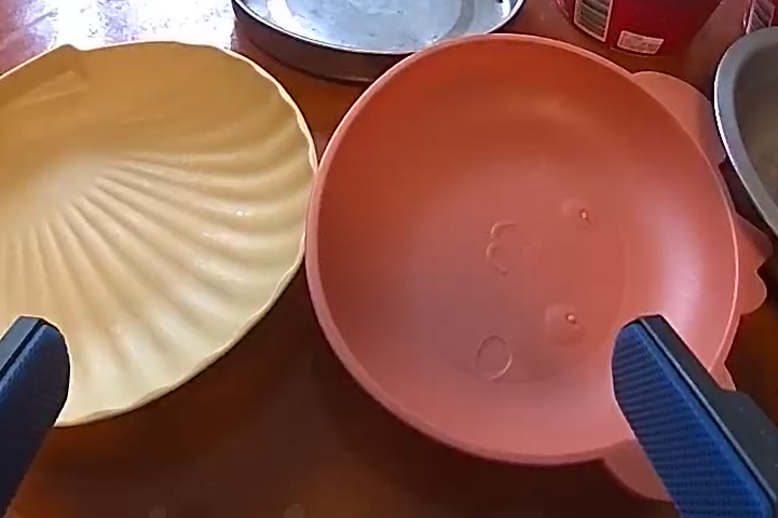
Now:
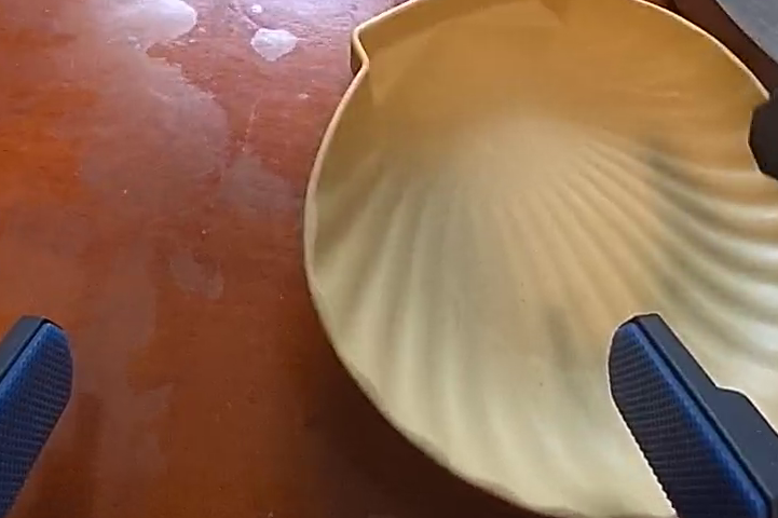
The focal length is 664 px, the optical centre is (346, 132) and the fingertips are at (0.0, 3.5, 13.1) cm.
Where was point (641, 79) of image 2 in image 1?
[161, 101]
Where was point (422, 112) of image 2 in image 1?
out of view
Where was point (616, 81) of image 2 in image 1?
[142, 110]
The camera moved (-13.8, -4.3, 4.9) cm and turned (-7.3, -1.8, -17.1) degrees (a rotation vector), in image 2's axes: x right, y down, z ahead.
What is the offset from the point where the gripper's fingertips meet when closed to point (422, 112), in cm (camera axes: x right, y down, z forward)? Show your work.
Match in image 1: out of view, so can't triangulate
Estimated depth ~ 16.7 cm
Right of the camera = (x - centre x) * depth / focal length = (422 - 346) * 16.7 / 664 = 1.9 cm
Down from the camera = (y - centre y) * depth / focal length = (112 - 132) * 16.7 / 664 = -0.5 cm
Offset = (right, down, depth) - fingertips = (1.9, -0.5, 16.7) - (0.0, 3.5, 13.1) = (1.9, -4.0, 3.6) cm
If I closed now, would that point be between the fingertips? no
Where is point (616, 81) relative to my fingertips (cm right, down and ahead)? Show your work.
Match in image 1: (142, 110)
Lens distortion: noticeable, but triangulation still works here
Corrected for the turn = (142, 110) rotated by (7.3, 1.8, 17.1) degrees = (189, -31)
Parallax in x = 189 - 616 = -427 px
Pixels from centre = 189 - 346 = -157 px
Depth = (focal length * move right - pixels from centre * move ahead) / parallax = (664 * (-13.8) - (-157) * 4.9) / (-427) = (-9163.2 - (-769.3)) / (-427) = -8393.9 / (-427) = 19.7 cm
Right of the camera ~ 8.5 cm
Down from the camera ~ -1.6 cm
Offset = (right, down, depth) - fingertips = (8.5, -1.6, 19.7) - (0.0, 3.5, 13.1) = (8.5, -5.1, 6.6) cm
If I closed now, would that point be between the fingertips? no
